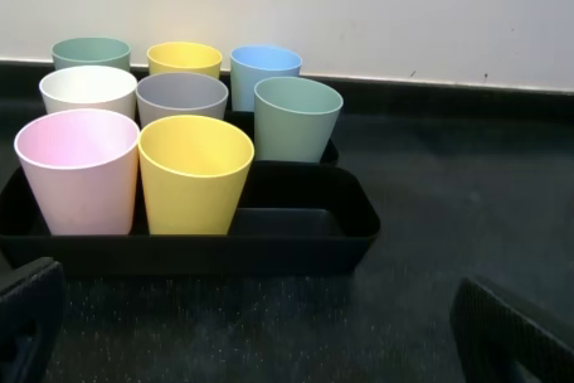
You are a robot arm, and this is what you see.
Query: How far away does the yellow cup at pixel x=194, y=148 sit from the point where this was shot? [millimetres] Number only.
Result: 312
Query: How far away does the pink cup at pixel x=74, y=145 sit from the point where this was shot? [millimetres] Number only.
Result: 291
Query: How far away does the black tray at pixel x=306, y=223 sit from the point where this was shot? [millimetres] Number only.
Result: 351
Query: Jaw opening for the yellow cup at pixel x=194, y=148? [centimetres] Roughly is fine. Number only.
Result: 7
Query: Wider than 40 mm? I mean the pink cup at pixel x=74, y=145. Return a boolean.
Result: True
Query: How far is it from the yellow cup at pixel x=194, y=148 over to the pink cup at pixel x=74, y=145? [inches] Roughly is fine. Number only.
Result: 3
